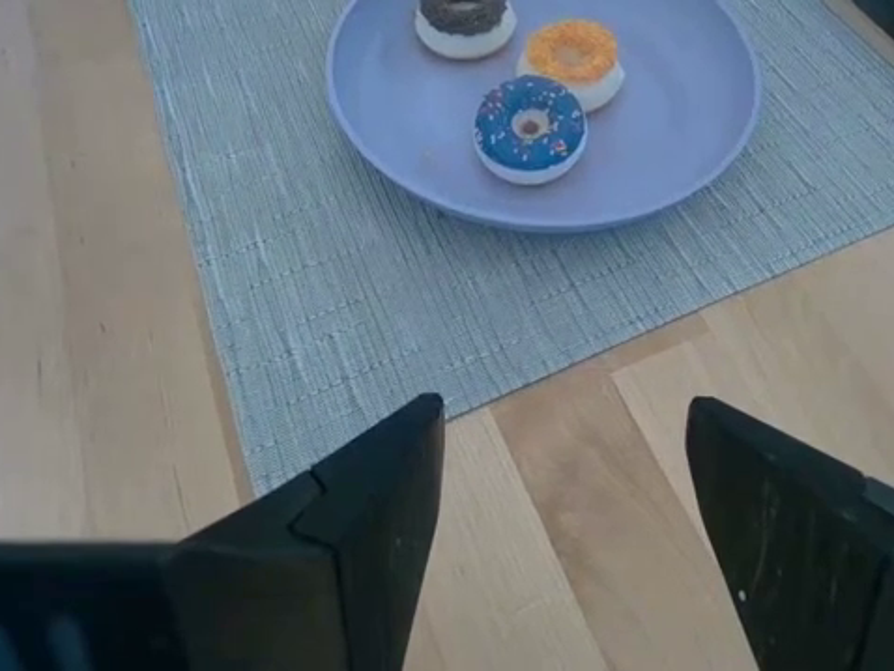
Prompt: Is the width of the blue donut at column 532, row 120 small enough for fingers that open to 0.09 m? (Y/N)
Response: Y.

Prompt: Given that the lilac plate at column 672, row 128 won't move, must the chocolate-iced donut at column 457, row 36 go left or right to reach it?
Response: Right.

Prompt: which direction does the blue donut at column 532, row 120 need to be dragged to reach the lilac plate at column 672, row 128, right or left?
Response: Right.

